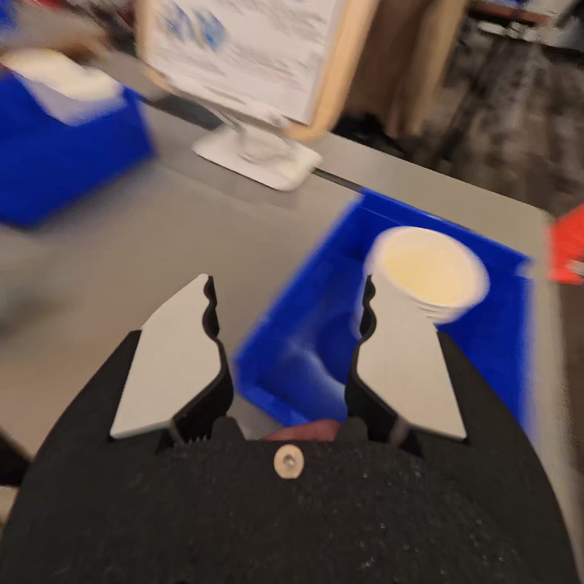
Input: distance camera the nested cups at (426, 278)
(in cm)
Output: Roughly 21.4 centimeters.
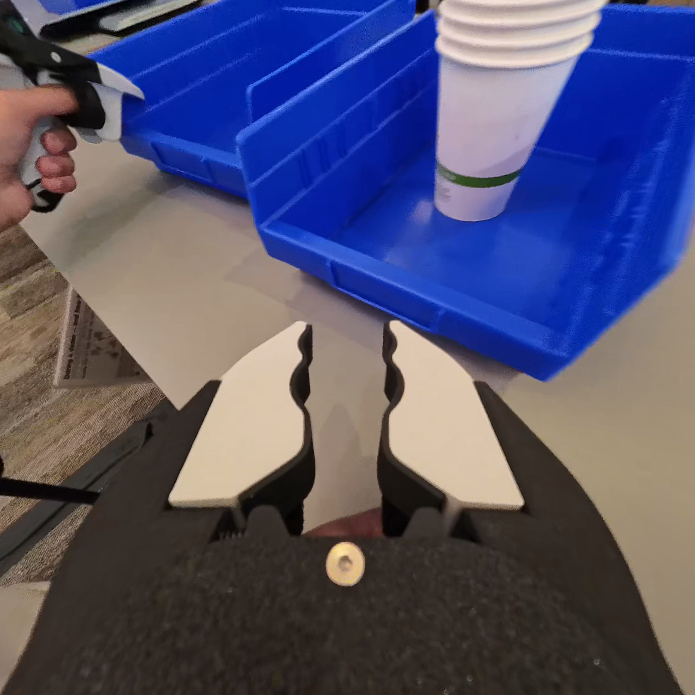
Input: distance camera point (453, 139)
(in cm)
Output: Roughly 22.6 centimeters.
